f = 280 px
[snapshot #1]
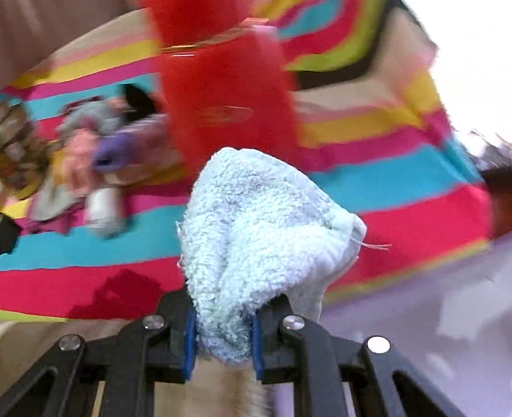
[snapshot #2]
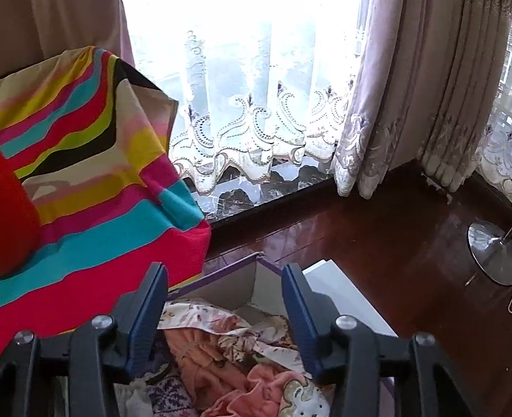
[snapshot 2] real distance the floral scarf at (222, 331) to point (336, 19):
103 cm
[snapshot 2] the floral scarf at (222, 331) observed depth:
24 cm
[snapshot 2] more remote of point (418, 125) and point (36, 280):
point (418, 125)
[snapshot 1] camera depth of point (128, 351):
6 cm
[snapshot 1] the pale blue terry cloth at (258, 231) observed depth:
11 cm
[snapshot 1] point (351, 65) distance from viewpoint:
40 cm
